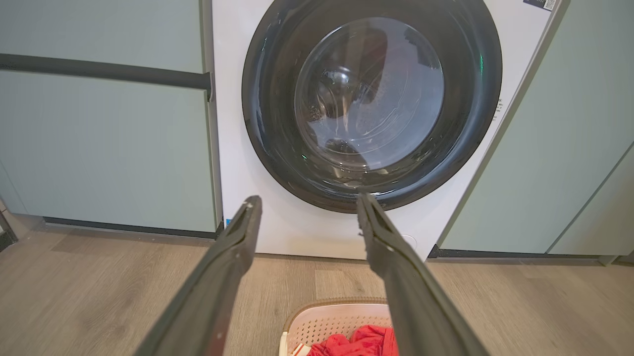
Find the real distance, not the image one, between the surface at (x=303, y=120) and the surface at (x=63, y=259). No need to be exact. 29 inches
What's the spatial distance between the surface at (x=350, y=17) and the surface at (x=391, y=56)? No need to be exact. 4 inches
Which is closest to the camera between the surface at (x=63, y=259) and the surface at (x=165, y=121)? The surface at (x=165, y=121)
